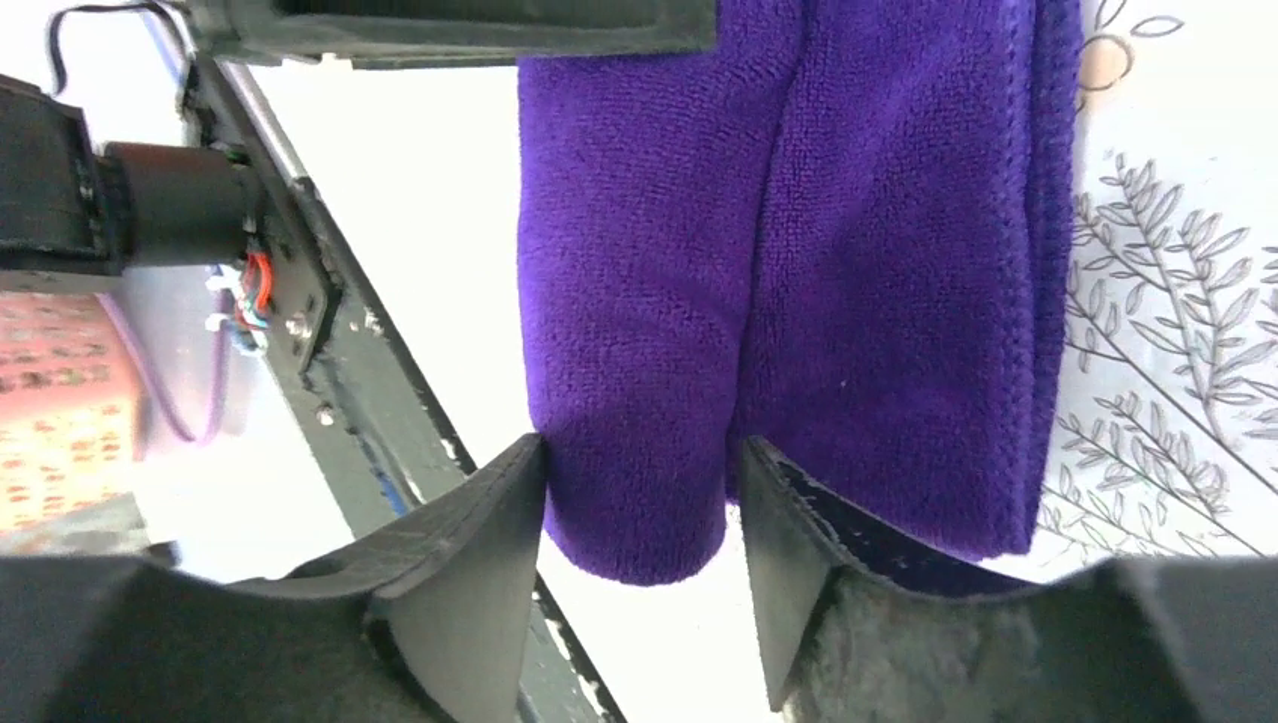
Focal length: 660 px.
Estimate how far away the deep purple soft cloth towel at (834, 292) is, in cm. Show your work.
True span ≈ 10.9 cm
Edge pixels: (520, 292), (1063, 292)
Span in pixels = 1063 - 520 = 543 px
Distance = focal length * true span / span in pixels = 660 * 10.9 / 543 = 13.2 cm
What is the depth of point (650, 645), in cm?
22.2
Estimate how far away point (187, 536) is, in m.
0.604
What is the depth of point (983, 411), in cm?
12.9
